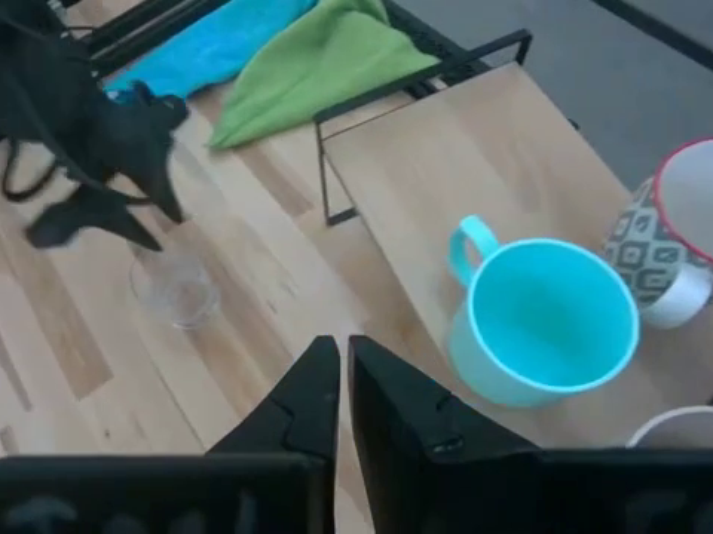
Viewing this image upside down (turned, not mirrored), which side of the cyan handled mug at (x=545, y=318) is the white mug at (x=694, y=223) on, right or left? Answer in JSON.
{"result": "left"}
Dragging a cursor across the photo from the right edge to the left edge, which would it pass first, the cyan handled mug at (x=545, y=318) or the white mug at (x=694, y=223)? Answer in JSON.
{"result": "the white mug"}
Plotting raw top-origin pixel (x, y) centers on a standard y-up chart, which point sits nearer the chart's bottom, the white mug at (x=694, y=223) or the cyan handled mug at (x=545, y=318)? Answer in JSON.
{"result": "the white mug"}
